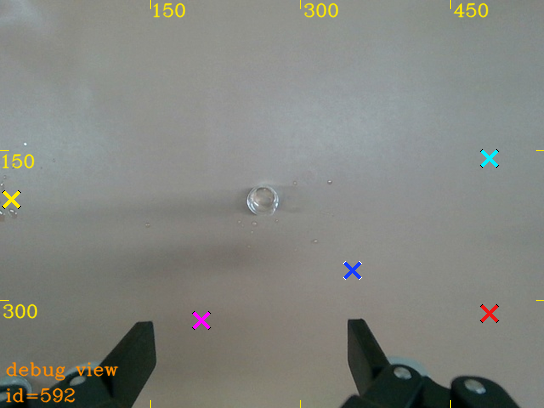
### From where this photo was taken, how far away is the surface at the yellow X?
0.611 metres

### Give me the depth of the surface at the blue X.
0.619 metres

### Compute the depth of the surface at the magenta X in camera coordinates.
0.638 metres

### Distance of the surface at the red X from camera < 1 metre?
Yes

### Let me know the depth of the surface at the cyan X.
0.587 metres

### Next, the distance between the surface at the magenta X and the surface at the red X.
0.554 metres

